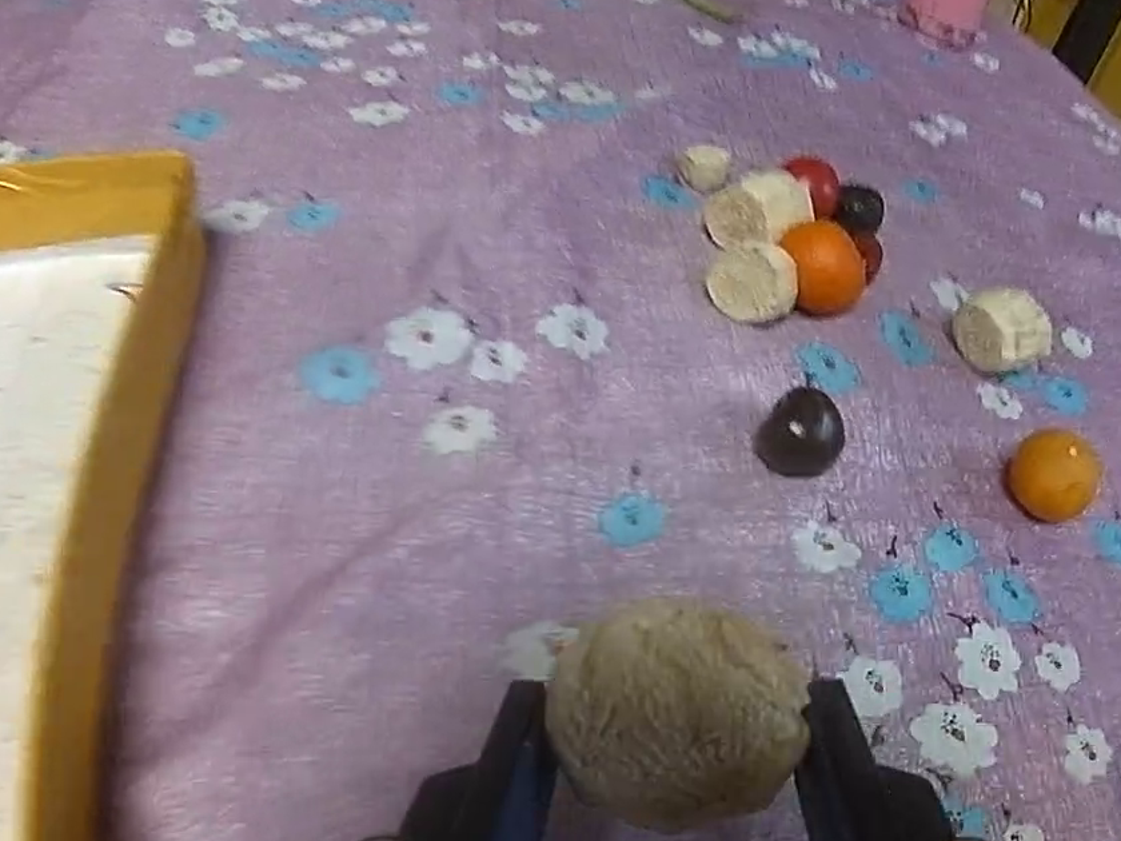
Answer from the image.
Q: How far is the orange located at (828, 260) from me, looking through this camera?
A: 27.4 cm
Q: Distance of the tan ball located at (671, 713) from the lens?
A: 9.9 cm
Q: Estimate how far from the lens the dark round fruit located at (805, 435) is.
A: 23.5 cm
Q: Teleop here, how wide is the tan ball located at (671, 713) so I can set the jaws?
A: 3.3 cm
